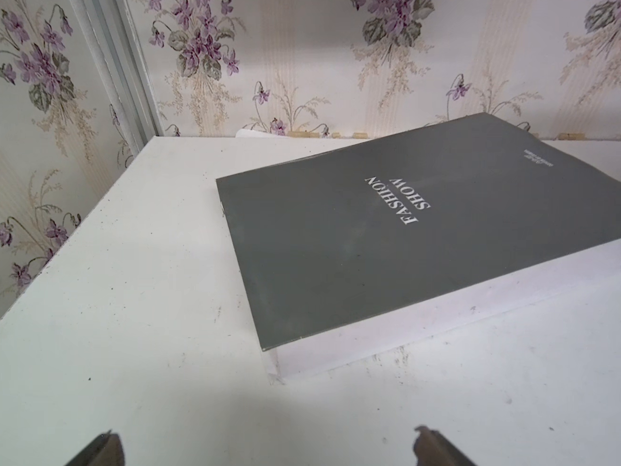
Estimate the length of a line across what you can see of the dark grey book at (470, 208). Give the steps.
Physical span ≈ 27.0 cm
Edges: (238, 264), (608, 176)
Apparent span = √((608 - 238)² + (264 - 176)²) = 380 px
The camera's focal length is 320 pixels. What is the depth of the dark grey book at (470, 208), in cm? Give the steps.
Depth = focal length × physical span / apparent span = 320 × 27.0 / 380 = 22.7 cm
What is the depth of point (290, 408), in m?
0.18
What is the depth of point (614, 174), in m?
0.30
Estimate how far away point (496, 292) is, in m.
0.19
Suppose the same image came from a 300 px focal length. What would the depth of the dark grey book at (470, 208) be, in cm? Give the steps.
Depth = focal length × physical span / apparent span = 300 × 27.0 / 380 = 21.3 cm
